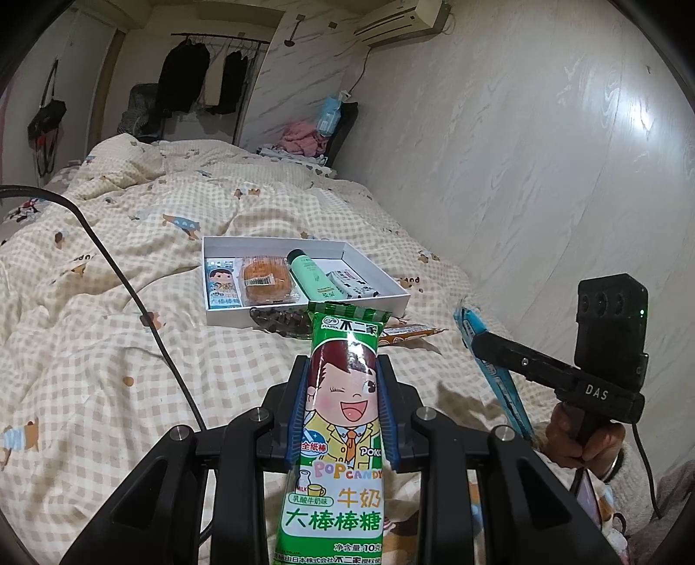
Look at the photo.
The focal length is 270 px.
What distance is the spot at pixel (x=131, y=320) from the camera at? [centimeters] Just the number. 20.3
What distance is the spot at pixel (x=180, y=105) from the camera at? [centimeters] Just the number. 157.6
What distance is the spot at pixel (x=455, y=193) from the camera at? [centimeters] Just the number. 84.3
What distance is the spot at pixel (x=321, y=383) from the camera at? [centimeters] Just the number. 10.0
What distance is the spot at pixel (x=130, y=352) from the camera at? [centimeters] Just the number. 17.2
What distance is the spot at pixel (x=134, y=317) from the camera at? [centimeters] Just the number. 20.7
